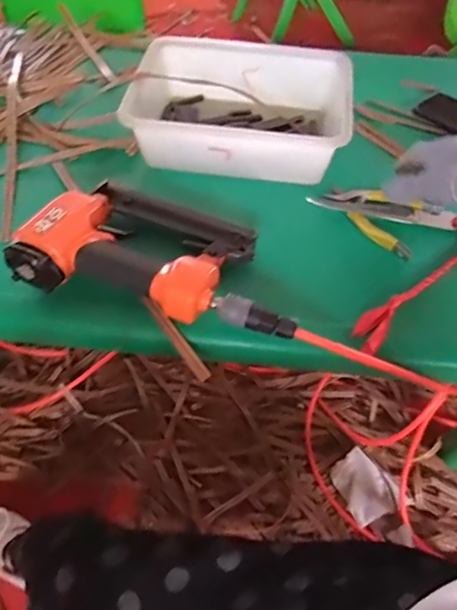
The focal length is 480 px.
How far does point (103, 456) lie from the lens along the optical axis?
927 millimetres

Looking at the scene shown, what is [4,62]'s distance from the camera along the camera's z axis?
771mm

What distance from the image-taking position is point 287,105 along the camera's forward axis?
2.379 ft

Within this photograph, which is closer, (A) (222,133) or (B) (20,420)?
(A) (222,133)

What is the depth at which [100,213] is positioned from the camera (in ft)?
1.726

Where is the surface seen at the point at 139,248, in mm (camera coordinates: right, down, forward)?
(-96, -61, 523)

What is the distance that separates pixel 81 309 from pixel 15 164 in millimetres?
250

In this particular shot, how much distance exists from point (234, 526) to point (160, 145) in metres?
0.667

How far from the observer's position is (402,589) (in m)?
0.400

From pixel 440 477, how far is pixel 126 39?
0.963 meters

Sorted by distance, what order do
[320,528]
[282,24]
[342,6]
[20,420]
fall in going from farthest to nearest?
[342,6]
[282,24]
[20,420]
[320,528]

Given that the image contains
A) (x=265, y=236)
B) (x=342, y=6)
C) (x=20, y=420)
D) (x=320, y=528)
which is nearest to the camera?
(x=265, y=236)

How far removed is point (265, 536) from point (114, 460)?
1.037ft

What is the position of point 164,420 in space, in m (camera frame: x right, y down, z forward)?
(-0.130, 0.236, 0.986)

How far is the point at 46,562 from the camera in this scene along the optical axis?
44.7 cm

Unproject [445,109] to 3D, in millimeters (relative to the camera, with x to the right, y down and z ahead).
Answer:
(332, -298, 735)

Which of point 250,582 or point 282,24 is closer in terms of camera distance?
point 250,582

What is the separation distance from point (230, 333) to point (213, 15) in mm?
2187

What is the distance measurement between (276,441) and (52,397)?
46.0cm

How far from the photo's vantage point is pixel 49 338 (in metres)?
0.518

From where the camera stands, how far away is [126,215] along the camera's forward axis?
55.7 centimetres

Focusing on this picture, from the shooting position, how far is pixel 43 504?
94.8 cm
